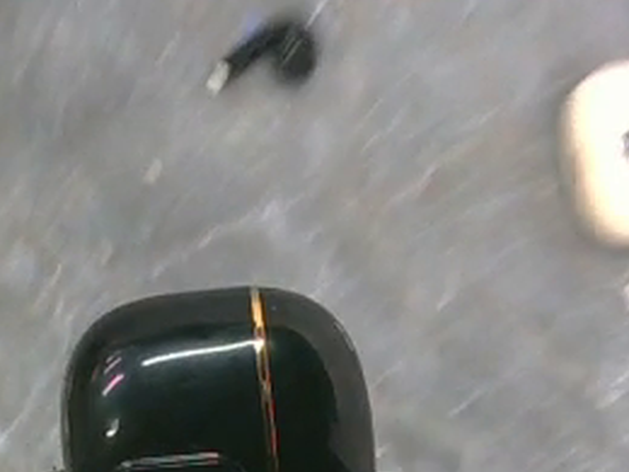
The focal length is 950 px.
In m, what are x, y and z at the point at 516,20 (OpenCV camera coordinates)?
(0.062, -0.065, 0.310)

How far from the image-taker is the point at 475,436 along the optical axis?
27.5 cm

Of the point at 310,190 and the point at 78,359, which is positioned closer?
the point at 78,359

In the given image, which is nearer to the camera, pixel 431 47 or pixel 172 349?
pixel 172 349

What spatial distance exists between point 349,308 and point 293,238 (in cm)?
2.5

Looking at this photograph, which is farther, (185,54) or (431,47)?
(431,47)

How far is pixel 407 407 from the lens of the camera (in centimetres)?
27.0

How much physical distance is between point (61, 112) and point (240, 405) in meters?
0.152

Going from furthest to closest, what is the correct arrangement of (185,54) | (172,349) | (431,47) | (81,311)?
(431,47), (185,54), (81,311), (172,349)

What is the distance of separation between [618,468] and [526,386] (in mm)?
40

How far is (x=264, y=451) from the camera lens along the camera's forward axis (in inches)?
4.92

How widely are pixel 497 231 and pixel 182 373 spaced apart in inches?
7.22

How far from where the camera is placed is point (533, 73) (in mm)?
308

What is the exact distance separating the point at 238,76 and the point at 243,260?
2.05 inches

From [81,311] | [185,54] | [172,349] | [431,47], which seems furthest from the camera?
[431,47]

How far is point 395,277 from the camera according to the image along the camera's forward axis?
0.910ft

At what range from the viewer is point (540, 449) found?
28.2cm

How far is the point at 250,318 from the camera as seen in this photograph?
129 millimetres

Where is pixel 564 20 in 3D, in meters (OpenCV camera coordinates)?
(0.078, -0.066, 0.316)

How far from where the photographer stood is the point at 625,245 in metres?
0.307

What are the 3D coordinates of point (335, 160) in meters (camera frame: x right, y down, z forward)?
(0.005, -0.021, 0.279)

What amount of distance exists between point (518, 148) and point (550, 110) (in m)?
0.018

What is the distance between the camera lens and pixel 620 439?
29.2 cm
